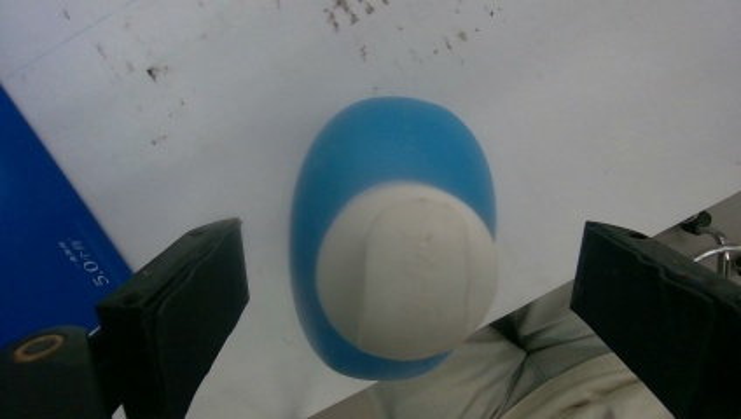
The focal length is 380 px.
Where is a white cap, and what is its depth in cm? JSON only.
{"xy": [408, 266], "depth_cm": 5.8}
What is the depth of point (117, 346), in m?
0.061
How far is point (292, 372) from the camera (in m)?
0.268
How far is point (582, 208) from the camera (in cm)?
25.7
